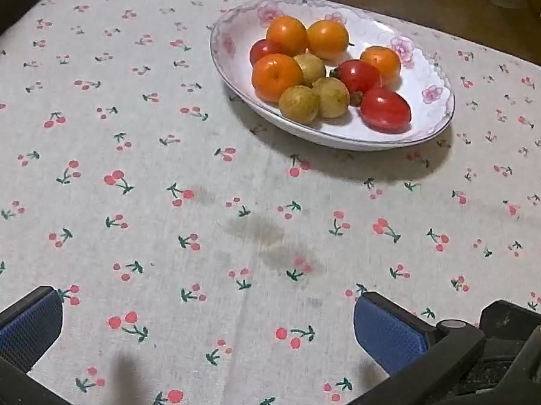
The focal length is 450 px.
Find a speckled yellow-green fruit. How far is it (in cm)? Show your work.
Pixel: (298, 101)
Endpoints: (279, 98), (318, 109)
Span in the image = sqrt((318 - 279)^2 + (109 - 98)^2) = 41 px
True span ≈ 2.6 cm
Depth = focal length * true span / span in the image = 450 * 2.6 / 41 = 28.5 cm
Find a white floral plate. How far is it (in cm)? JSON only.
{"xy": [426, 88], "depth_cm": 31.8}
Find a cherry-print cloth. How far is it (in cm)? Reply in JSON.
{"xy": [207, 247], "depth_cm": 23.7}
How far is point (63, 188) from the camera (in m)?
0.25
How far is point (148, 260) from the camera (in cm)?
22.9
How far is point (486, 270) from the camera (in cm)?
24.0
